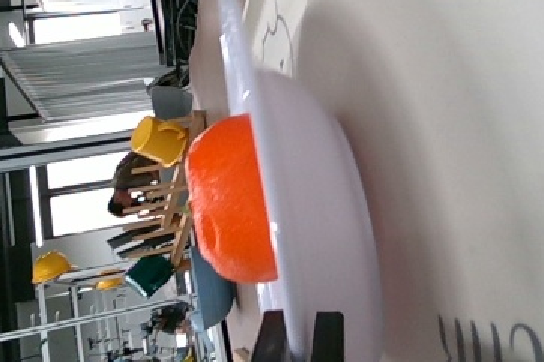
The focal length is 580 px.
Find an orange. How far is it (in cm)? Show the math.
Position in the image: (227, 203)
Edge pixels: (213, 124), (242, 281)
Apparent size = √((242 - 213)² + (281 - 124)²) = 160 px
Actual size ≈ 6.6 cm
Depth = focal length · actual size / apparent size = 580 · 6.6 / 160 = 23.9 cm
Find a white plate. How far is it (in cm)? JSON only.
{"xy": [322, 233], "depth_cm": 17.7}
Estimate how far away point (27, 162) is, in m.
1.213
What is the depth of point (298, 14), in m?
0.284
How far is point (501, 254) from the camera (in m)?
0.139
